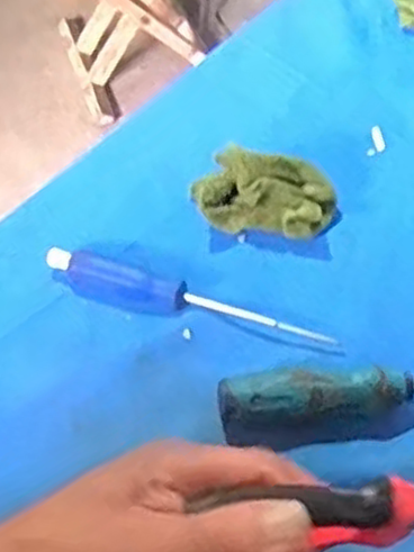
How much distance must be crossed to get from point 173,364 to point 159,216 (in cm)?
11.4

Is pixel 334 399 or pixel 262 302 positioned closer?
pixel 334 399

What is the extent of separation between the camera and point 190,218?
550 millimetres

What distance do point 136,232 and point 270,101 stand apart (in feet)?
0.515

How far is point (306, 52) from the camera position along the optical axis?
0.649 meters

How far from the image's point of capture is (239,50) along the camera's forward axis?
658 millimetres

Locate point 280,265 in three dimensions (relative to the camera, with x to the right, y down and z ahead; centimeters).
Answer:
(4.8, -0.7, 52.5)

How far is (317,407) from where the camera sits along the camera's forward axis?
44.1cm

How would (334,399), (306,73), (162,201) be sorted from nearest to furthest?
(334,399) → (162,201) → (306,73)

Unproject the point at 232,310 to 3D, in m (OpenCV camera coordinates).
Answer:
(0.016, 0.022, 0.503)

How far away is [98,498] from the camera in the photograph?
13.11 inches

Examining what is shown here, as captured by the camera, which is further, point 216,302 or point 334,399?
point 216,302

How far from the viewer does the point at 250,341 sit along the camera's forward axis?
490mm

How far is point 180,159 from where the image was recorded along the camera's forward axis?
578 mm

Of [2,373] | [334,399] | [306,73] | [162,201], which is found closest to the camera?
[334,399]

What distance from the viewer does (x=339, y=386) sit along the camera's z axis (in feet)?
1.445

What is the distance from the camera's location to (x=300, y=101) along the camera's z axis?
619 mm

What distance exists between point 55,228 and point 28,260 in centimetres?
2.9

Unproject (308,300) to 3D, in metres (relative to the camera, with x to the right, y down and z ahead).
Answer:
(0.064, 0.016, 0.507)

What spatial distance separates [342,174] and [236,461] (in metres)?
0.283

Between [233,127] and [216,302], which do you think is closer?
[216,302]

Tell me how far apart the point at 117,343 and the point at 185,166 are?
143 millimetres

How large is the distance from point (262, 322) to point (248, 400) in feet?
0.222
